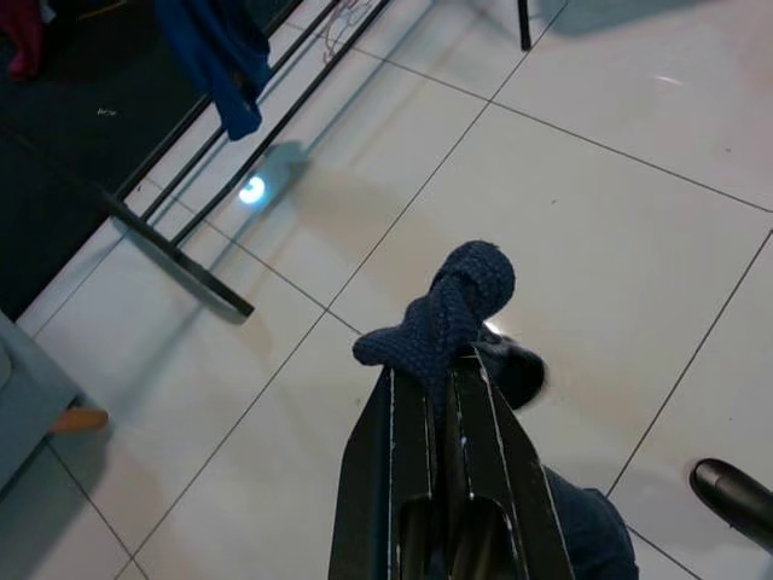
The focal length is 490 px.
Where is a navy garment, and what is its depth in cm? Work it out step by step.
Location: (215, 39)
Edge pixels: (191, 74), (261, 32)
Size in pixels = sqrt((261 - 191)^2 + (74 - 32)^2) = 82 px
Physical size: about 14.7 cm
Depth = focal length * physical size / size in pixels = 490 * 14.7 / 82 = 87.8 cm
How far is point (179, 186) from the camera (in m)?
1.193
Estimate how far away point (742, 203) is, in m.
0.865
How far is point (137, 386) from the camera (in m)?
1.020
